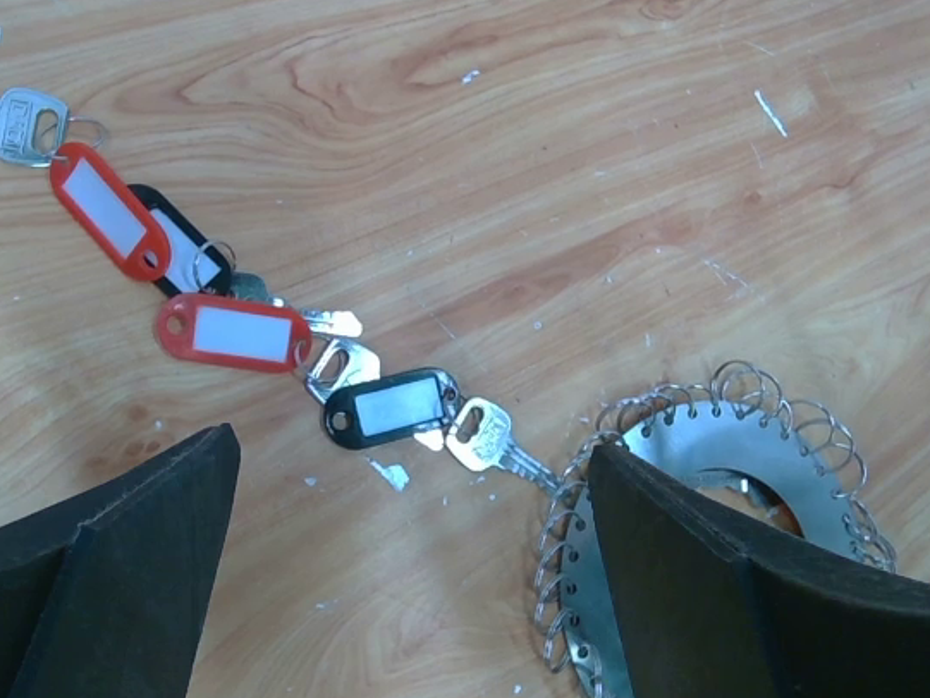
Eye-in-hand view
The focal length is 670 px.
How far in front of the tool tip does the red-tagged key located at (86,186) sit along the gripper's pointing direction, ignoring sideways offset? No need to be exact. Tell me briefly.
Answer: Something like 9 centimetres.
How much approach distance remains between the fingertips and the bare key located at (480,440)? No need to be exact. Tell me briefly.
Answer: Approx. 5 centimetres.
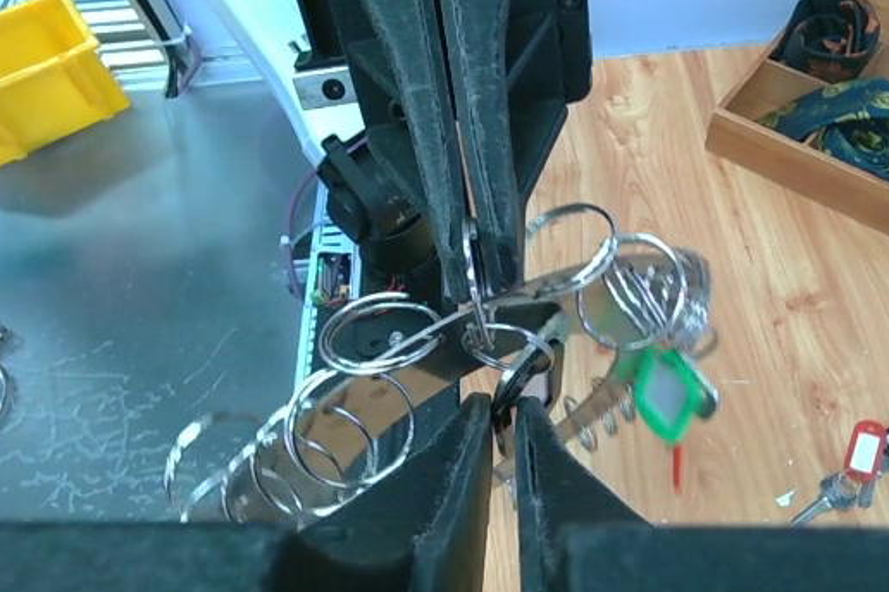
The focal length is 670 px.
How far in front of the tool tip does the red-tagged key located at (869,436) sit along the gripper's pointing direction, ignoring sideways offset? No need to be exact. Tell me briefly.
Answer: Something like 17 centimetres.
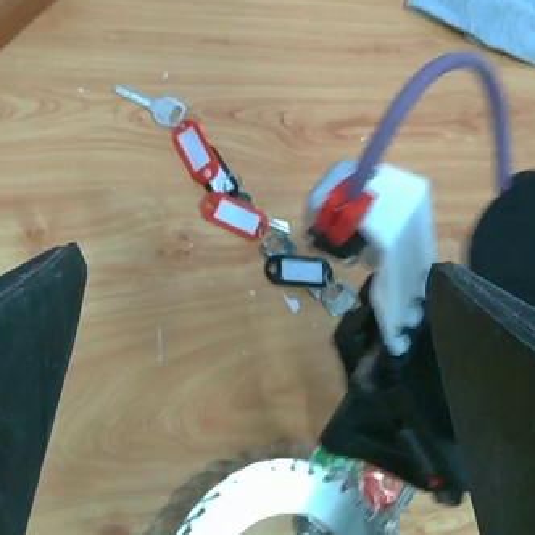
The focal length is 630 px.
How far in front of the tool tip does the red-tagged key located at (229,211) sit along the gripper's pointing direction, ignoring sideways offset? No need to be exact. Tell me briefly.
Answer: Something like 19 centimetres.
